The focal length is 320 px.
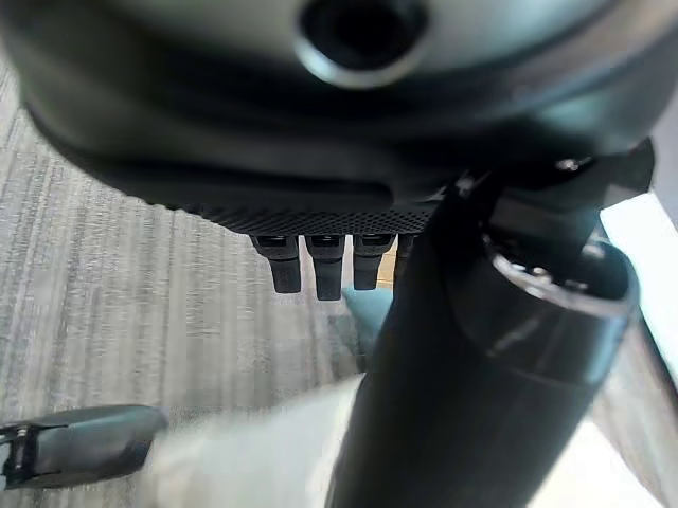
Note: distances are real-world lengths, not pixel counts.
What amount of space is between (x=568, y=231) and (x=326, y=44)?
0.051m

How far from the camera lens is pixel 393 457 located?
0.240 feet

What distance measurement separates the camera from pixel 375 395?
2.98 inches

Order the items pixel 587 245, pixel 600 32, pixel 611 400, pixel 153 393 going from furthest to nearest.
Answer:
pixel 611 400
pixel 153 393
pixel 587 245
pixel 600 32

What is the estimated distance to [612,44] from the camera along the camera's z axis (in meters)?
0.043

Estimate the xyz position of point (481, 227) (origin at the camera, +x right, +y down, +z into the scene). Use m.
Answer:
(0.024, -0.007, 0.061)

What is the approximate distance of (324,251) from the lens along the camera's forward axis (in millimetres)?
138

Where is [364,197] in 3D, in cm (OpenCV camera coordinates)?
(0.2, -1.5, 7.0)

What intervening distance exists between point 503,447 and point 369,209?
56mm

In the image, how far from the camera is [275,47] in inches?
1.79

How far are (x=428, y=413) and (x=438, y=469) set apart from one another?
1.3 cm

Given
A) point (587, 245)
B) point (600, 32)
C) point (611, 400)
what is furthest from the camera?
point (611, 400)

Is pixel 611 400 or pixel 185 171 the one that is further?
pixel 611 400

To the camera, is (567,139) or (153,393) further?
(153,393)

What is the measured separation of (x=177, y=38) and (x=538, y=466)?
0.096m

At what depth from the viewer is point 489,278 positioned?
58mm

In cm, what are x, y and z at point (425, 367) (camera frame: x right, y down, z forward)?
(1.4, 2.1, 6.5)

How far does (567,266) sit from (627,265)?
1.3 cm

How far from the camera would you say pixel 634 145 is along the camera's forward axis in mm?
54

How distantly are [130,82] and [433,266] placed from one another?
2.34 inches

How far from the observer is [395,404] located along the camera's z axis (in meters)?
0.071

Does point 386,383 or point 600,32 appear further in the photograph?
point 386,383

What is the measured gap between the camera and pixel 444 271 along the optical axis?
6.2 centimetres
